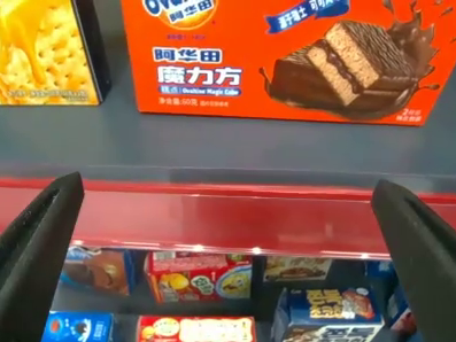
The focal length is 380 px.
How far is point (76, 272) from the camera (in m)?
0.573
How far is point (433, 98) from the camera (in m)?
0.224
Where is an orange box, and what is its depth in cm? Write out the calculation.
Location: (329, 61)
Edge pixels: (131, 62), (455, 62)
Apparent span = 455 - 131 = 324 px
True span: about 18.3 cm
Depth = focal length * true span / apparent span = 380 * 18.3 / 324 = 21.5 cm
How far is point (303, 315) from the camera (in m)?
0.421
